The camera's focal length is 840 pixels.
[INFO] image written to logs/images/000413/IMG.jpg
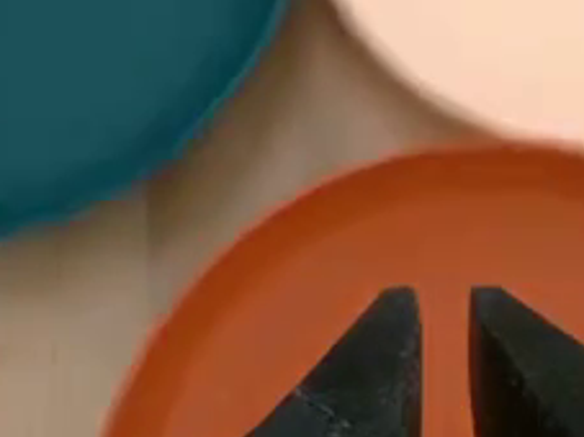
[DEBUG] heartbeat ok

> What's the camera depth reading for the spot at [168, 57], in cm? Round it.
24cm.
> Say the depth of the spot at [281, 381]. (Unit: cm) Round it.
22cm.
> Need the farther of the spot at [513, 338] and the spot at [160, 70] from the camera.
The spot at [160, 70].
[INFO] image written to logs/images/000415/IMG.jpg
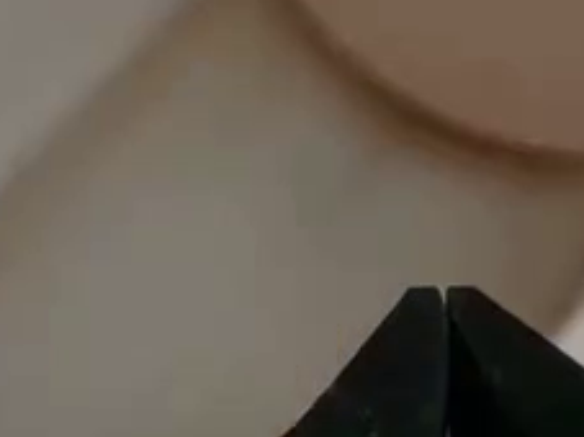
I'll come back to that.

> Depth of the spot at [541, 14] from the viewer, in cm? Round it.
24cm.
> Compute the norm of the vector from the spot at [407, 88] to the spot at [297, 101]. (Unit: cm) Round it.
3cm.
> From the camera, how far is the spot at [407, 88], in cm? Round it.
22cm.
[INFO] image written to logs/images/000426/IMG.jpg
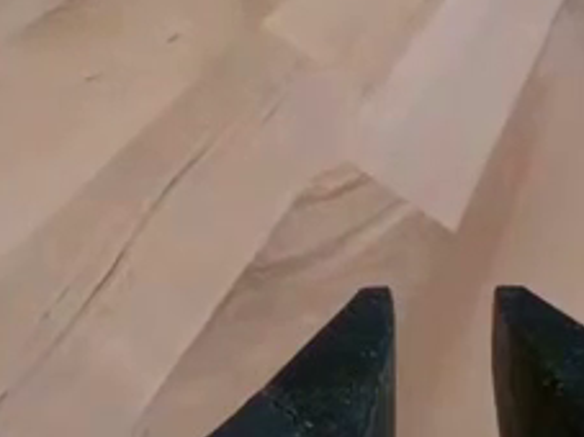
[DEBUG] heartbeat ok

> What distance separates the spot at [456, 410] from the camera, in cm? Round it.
22cm.
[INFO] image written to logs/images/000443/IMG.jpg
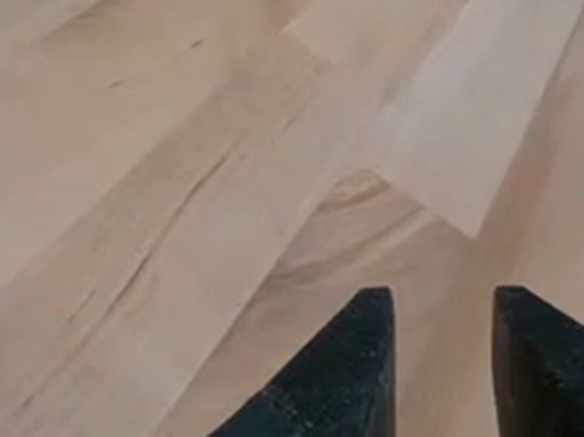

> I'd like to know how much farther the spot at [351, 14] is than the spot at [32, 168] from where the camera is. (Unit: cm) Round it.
9cm.
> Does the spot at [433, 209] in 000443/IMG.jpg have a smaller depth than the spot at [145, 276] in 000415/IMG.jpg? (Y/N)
N.
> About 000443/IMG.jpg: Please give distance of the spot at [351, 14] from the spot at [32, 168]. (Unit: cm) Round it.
14cm.
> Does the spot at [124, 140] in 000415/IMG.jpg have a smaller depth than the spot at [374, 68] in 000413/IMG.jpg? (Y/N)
Y.
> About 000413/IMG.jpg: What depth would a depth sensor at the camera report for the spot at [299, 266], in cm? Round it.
22cm.
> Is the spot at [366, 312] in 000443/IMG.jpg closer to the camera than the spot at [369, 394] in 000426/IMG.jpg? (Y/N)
N.
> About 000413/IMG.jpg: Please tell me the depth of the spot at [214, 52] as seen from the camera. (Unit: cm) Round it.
24cm.
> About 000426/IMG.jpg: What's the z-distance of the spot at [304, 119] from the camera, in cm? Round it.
26cm.
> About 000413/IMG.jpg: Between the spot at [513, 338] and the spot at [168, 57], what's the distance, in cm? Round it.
17cm.
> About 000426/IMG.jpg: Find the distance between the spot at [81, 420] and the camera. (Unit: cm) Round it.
18cm.
